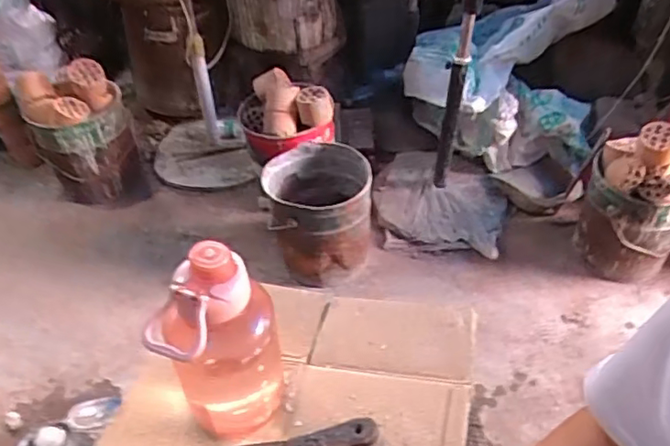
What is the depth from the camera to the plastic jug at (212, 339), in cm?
59.0
